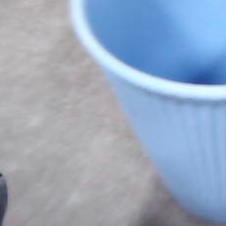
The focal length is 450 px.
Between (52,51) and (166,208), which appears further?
(52,51)

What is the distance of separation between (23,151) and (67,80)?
0.05 meters

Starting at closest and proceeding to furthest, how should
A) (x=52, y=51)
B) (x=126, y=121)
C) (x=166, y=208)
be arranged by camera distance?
(x=166, y=208) < (x=126, y=121) < (x=52, y=51)

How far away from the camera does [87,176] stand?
0.22 meters

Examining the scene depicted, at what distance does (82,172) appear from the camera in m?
0.22

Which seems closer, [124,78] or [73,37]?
[124,78]

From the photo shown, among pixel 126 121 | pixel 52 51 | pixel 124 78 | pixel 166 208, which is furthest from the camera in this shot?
pixel 52 51

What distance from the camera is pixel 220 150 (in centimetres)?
12.2

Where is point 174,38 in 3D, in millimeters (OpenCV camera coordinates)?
(24, -29, 172)

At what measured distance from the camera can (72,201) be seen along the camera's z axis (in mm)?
212

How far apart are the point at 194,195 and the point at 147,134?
43mm

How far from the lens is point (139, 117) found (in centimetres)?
12.8

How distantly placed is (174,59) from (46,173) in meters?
0.09

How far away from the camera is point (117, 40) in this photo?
0.14m

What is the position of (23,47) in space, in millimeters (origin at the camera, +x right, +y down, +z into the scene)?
(-55, -40, 283)

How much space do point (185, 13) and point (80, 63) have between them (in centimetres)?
10.9

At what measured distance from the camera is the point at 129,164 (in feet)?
0.71

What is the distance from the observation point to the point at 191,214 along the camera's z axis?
0.20 metres

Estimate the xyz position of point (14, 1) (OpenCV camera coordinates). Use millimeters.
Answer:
(-66, -76, 312)

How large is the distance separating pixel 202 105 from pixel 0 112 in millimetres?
173

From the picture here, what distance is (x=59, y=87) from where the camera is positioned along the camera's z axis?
0.844ft

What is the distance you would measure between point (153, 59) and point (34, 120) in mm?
100

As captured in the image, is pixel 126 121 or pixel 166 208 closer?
pixel 166 208
